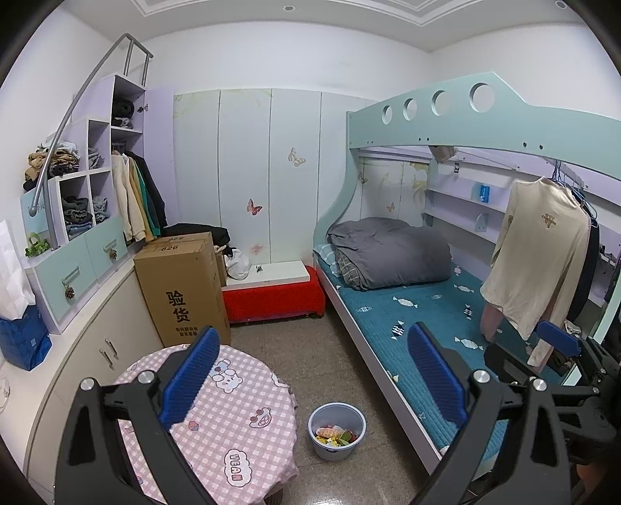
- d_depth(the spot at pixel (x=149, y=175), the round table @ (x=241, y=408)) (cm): 85
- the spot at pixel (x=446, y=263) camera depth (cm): 158
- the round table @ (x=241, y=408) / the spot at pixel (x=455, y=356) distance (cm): 58
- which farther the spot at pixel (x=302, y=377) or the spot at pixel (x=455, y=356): spot at pixel (x=302, y=377)
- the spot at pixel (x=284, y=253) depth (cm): 206
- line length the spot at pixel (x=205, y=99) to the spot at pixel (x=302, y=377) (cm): 212
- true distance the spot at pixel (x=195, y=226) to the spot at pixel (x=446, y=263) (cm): 191
